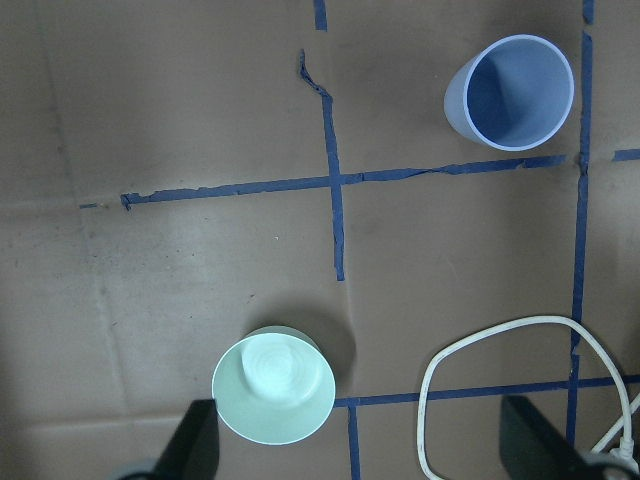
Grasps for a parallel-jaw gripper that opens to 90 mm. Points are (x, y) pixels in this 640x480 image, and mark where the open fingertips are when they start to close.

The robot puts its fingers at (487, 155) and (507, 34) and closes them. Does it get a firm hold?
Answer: Yes

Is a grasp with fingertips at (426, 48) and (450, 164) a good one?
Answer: No

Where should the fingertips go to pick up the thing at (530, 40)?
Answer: [[498, 35], [508, 155]]

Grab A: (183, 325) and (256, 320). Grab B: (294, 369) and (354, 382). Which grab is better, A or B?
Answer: B

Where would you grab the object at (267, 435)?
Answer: [[208, 361], [247, 369]]

